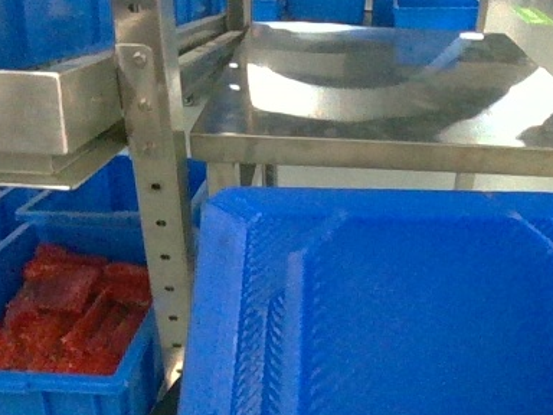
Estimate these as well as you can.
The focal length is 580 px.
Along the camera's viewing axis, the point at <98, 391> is 0.731 m out.
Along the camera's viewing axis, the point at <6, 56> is 0.576 m out.
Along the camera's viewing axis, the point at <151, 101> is 0.624 m out.
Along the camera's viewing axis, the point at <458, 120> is 0.780 m out.
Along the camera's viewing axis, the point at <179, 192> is 0.684 m out.
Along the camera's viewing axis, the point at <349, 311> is 0.068 m out.
